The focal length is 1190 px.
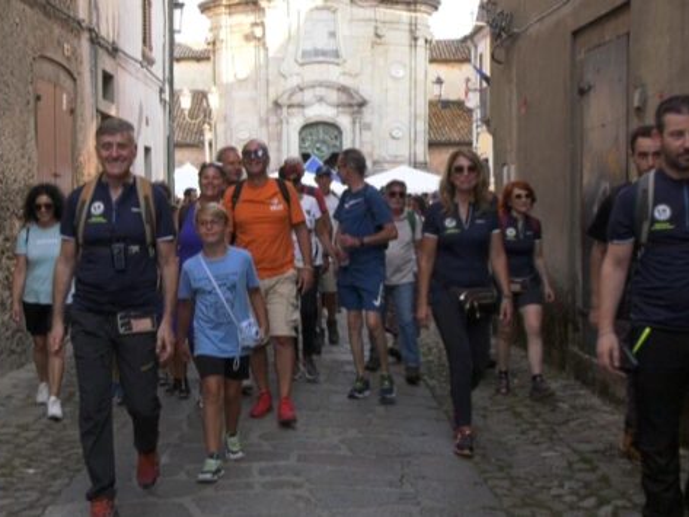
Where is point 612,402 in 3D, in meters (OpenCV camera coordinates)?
(1.94, 1.04, 8.61)

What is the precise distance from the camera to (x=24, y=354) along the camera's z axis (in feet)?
36.0

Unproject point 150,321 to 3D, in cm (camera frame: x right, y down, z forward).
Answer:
(-91, 29, 558)

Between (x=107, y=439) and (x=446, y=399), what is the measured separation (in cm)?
400

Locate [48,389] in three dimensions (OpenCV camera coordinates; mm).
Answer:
(-2093, 928, 8402)

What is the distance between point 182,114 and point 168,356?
2057 inches

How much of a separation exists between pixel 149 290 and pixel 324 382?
4244 mm

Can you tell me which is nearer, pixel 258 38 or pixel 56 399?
pixel 56 399

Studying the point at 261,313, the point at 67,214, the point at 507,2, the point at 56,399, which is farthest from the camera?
the point at 507,2

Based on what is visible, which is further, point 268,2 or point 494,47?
point 268,2

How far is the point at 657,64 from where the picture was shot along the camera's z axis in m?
8.15

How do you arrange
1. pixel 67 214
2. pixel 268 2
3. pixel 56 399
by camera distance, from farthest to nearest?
1. pixel 268 2
2. pixel 56 399
3. pixel 67 214

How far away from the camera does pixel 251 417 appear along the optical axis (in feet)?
26.1

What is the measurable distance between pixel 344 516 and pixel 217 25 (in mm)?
44663

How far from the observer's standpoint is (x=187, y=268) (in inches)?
257

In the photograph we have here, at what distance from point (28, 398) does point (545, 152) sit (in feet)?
17.7

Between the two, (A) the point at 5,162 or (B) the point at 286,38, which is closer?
(A) the point at 5,162

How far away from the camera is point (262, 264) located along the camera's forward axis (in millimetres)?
7917

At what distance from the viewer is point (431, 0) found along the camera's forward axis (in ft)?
157

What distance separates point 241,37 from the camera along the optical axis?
4827 centimetres

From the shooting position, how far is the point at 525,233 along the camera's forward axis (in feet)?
29.4

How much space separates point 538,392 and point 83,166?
22.1 ft

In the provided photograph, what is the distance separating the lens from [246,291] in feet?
21.6
